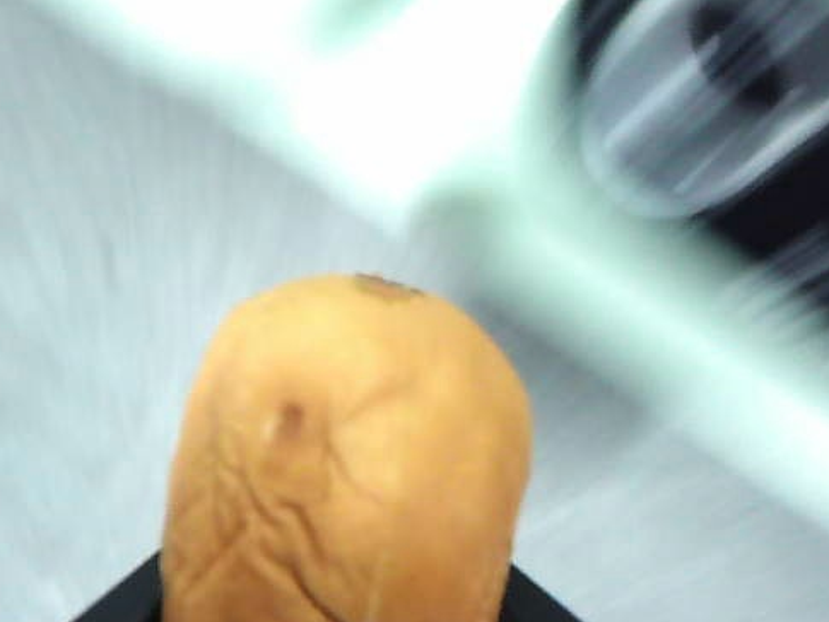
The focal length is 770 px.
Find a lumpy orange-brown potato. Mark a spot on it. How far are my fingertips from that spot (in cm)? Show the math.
Where the fingertips would meet: at (320, 562), depth ≈ 12.3 cm
Lumpy orange-brown potato: at (352, 463), depth ≈ 8.6 cm
Ahead = object depth - fingertip depth = 8.6 - 12.3 = -3.7 cm
Right of the fingertips ≈ 0.3 cm
Down from the fingertips ≈ -2.0 cm
Total distance = √(ahead² + right² + down²) = √((-3.7)² + 0.3² + (-2.0)²) = 4.2 cm
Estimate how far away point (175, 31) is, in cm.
20.3
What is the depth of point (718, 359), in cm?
19.5
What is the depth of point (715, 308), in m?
0.19
